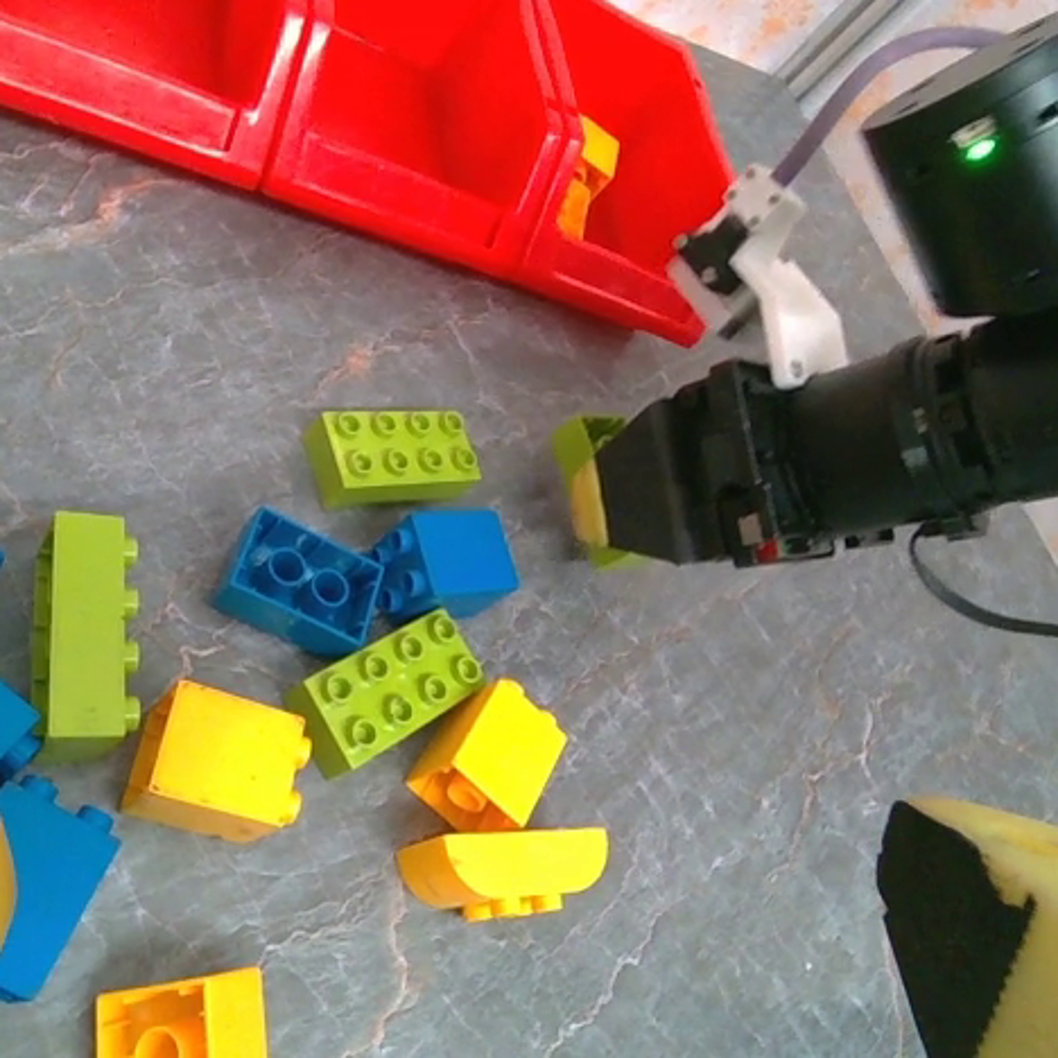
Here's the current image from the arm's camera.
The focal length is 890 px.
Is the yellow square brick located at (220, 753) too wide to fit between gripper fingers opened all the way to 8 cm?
no
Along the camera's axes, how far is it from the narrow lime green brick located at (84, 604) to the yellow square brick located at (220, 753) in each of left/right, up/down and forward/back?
3.6 cm right, 4.1 cm down, 0.1 cm forward
